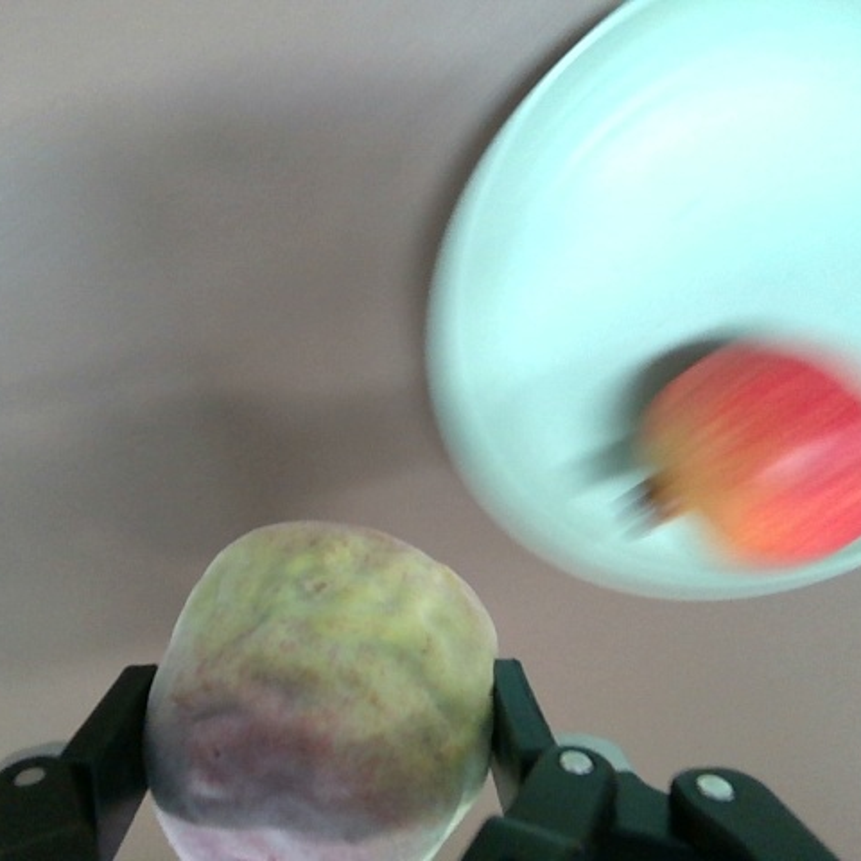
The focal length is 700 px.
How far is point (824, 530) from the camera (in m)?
0.224
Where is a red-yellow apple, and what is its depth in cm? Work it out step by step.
Position in the image: (766, 458)
Endpoints: (720, 551), (821, 363)
Size in the image = √((821 - 720)² + (551 - 363)²) = 213 px
True size ≈ 7.0 cm
Depth = focal length · true size / size in the image = 700 · 7.0 / 213 = 23.0 cm
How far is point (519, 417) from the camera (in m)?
0.275
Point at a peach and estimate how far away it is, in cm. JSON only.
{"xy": [321, 666], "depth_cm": 13.1}
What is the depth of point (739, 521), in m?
0.227
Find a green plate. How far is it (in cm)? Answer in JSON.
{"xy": [578, 269], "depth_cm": 25.5}
